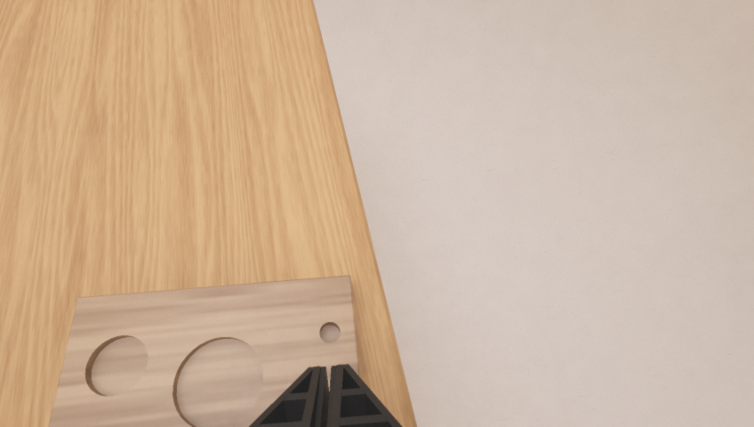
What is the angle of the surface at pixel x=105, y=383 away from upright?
90 deg
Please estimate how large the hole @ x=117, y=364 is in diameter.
2.0 cm
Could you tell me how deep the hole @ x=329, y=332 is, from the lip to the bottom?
0.6 cm
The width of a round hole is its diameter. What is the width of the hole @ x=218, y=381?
3.0 cm
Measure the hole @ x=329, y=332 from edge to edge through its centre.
0.8 cm
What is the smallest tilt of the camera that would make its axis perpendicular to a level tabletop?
28 deg
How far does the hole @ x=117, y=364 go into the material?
0.4 cm
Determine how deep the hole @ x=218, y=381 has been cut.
0.4 cm
